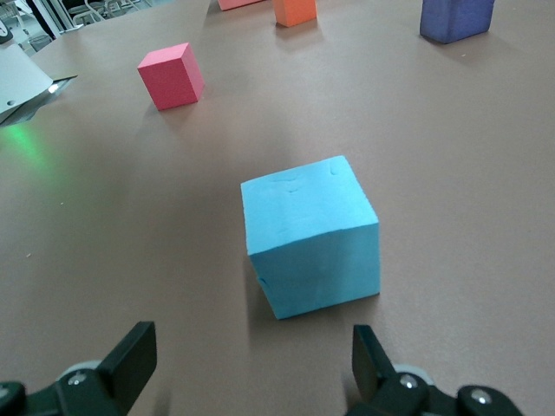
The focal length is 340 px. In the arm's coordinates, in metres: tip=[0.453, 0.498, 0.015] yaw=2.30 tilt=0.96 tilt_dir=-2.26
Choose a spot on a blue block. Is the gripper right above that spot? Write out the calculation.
Blue block: at (447, 21)
Where the gripper would land: (270, 353)
Error right in the picture: about 0.226 m
Error up in the picture: about 0.369 m
Picture right, in the arm's axes = (cos(yaw), sin(yaw)) = (cos(2.30), sin(2.30)) = (-0.666, 0.746)
Picture up, in the arm's axes = (-sin(yaw), cos(yaw)) = (-0.746, -0.666)
Move = error right * picture right + error up * picture up = 0.226 * (-0.666, 0.746) + 0.369 * (-0.746, -0.666) = (-0.426, -0.077) m
Goal = tip + move = (0.453, 0.498) + (-0.426, -0.077) = (0.027, 0.421) m
Distance to move = sqrt((-0.426)^2 + (-0.077)^2) = 0.433 m
Lined up (within 0.02 m)? 0.433 >= 0.02, so no
